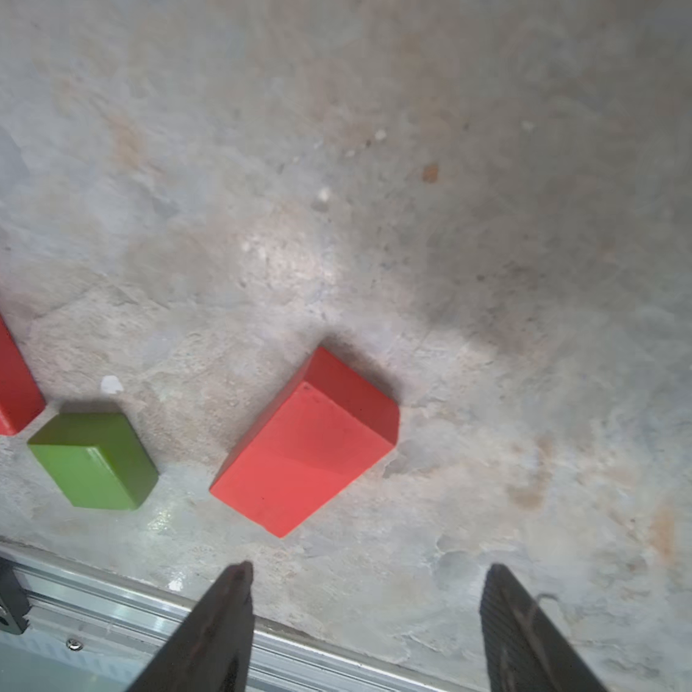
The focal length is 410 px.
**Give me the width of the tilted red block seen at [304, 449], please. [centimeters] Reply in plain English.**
The tilted red block seen at [304, 449] has a width of 3.2 centimetres.

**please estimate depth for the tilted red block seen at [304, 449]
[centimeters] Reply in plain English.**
The tilted red block seen at [304, 449] lies at roughly 11.7 centimetres from the camera.

